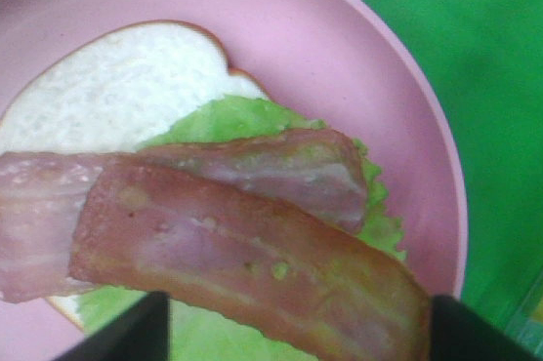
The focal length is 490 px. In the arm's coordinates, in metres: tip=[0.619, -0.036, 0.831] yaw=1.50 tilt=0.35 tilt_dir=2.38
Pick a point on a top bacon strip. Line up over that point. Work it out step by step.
Top bacon strip: at (255, 269)
Spot straight below the gripper: (303, 329)
Error right in the image ≈ -0.011 m
Error up in the image ≈ 0.014 m
Image right, in the arm's axes = (cos(yaw), sin(yaw)) = (cos(1.50), sin(1.50)) = (0.071, 0.997)
Image up, in the arm's axes = (-sin(yaw), cos(yaw)) = (-0.997, 0.071)
Move = error right · image right + error up · image up = -0.011 · (0.071, 0.997) + 0.014 · (-0.997, 0.071) = (-0.015, -0.010) m
New position = tip + move = (0.619, -0.036) + (-0.015, -0.010) = (0.604, -0.046) m
Length of the move = √((-0.015)² + (-0.010)²) = 0.018 m
Lined up before the move (within 0.02 m)? 0.018 < 0.02, so yes
